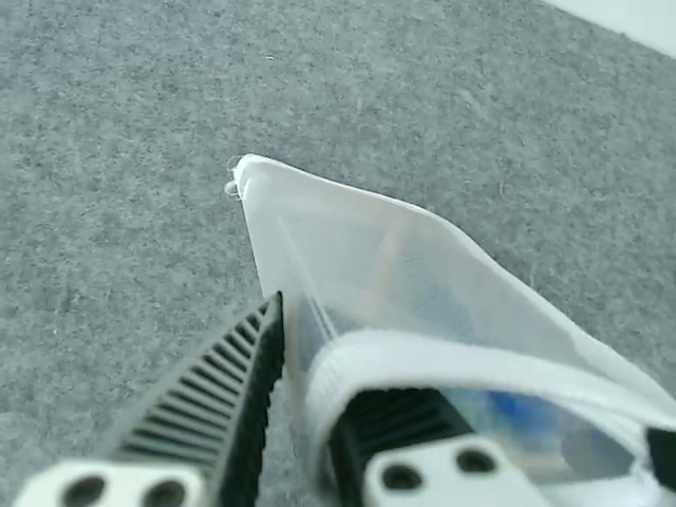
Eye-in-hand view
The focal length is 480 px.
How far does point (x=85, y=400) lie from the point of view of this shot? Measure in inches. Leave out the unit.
9.6
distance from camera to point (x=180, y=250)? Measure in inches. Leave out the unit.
11.0
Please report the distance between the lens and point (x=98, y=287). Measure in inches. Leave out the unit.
10.3
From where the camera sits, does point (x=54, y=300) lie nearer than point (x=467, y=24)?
yes
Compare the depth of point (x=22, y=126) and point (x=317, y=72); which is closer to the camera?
point (x=22, y=126)
